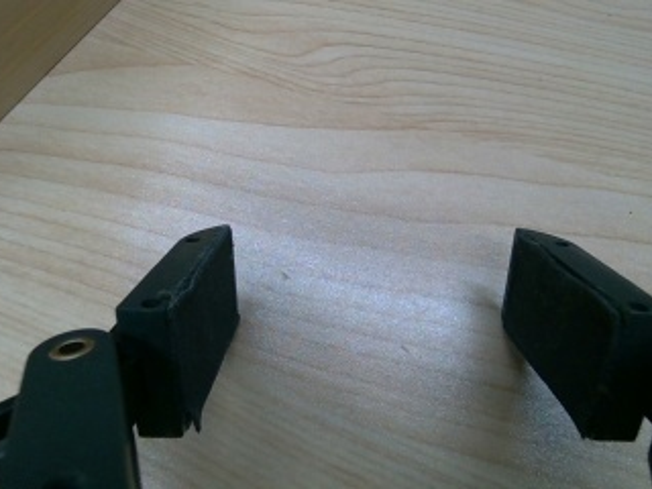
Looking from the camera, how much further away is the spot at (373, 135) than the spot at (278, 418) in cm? 3.8 centimetres.
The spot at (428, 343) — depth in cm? 10.2 centimetres.
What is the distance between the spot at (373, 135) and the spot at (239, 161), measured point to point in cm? 4.1 centimetres.
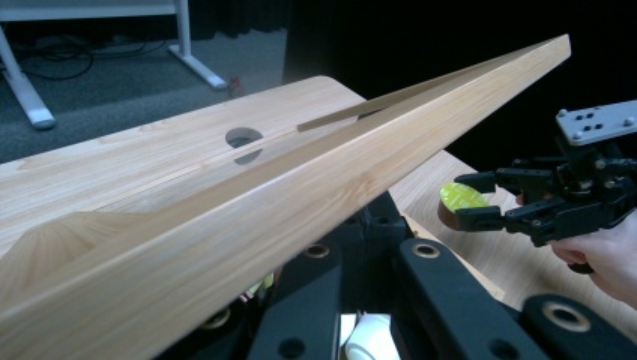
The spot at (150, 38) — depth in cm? 195.2 centimetres.
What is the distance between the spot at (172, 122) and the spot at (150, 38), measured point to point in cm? 190.1 centimetres.
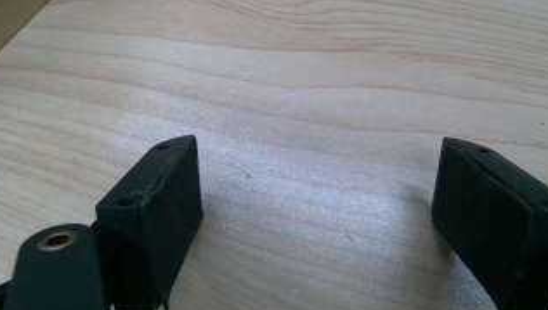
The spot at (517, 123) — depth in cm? 11.7 centimetres.
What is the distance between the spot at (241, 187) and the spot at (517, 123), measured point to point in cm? 9.0 centimetres.
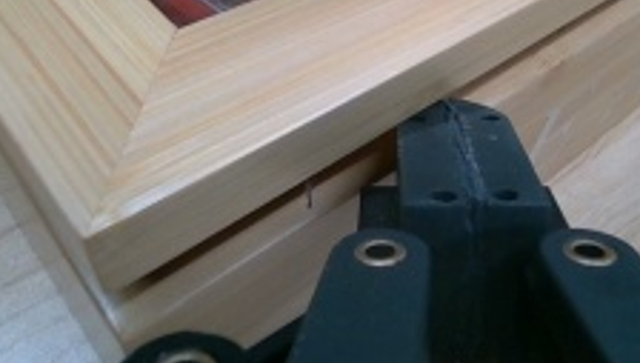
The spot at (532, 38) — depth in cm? 10.4 centimetres.
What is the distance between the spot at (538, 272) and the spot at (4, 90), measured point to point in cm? 6.5 centimetres.
